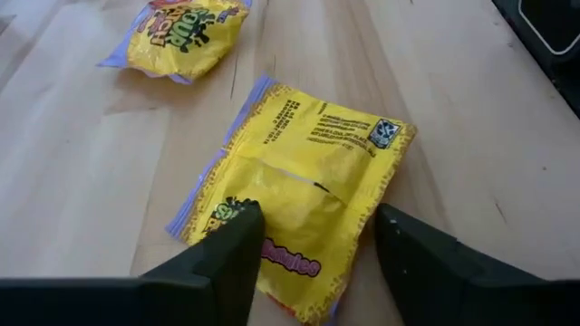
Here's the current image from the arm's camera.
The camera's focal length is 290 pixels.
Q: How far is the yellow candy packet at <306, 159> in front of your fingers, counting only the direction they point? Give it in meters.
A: 0.005
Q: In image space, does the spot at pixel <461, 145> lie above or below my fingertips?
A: above
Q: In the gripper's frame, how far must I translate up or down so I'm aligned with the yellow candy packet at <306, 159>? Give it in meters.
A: 0.021 up
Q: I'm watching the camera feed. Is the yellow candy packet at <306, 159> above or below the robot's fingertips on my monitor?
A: above
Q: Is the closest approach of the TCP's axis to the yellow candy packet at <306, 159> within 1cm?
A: nope
